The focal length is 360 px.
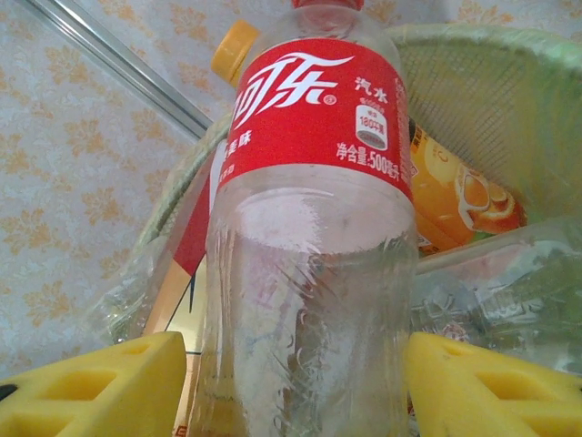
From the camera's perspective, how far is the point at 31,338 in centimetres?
43.7

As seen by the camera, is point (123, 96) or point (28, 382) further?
point (123, 96)

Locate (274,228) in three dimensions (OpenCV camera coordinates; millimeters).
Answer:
(-5, 3, 86)

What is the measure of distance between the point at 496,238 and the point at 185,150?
54.1cm

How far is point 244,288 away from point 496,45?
0.469ft

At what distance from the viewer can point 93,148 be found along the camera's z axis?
487 mm

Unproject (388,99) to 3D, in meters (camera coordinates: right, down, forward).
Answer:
(0.028, -0.035, 0.106)

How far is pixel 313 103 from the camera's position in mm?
97

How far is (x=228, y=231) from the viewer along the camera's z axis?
3.58 inches

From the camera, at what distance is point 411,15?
0.324 metres

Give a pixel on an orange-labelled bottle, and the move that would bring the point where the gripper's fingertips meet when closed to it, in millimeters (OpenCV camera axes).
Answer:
(455, 195), offset (87, -46, 99)

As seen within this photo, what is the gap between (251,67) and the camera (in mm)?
118

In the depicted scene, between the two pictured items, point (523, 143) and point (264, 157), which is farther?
point (523, 143)

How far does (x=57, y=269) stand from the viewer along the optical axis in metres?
0.458

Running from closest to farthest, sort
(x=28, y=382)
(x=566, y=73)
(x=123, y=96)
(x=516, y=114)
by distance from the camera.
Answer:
(x=28, y=382), (x=566, y=73), (x=516, y=114), (x=123, y=96)

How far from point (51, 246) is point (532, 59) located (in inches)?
20.56

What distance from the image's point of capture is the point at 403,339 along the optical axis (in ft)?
0.299

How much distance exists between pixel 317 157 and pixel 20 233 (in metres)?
0.478
